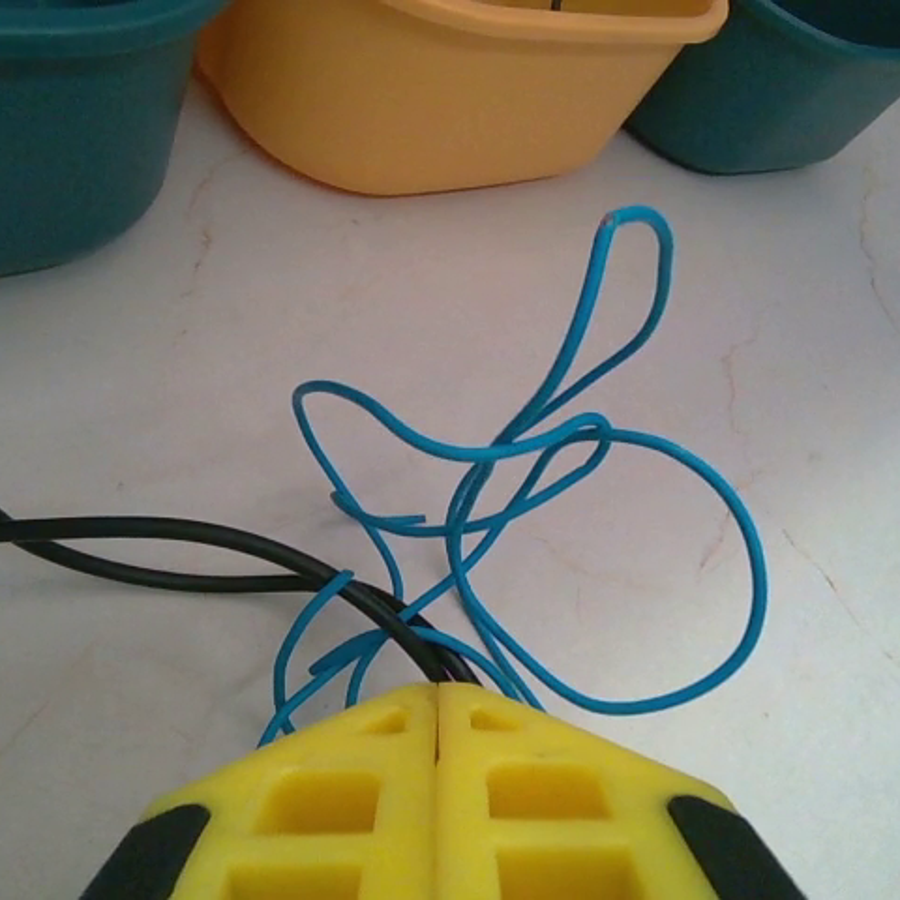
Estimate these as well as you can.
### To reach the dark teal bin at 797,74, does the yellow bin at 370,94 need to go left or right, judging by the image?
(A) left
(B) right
B

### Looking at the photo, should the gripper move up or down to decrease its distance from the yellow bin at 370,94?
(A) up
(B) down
A

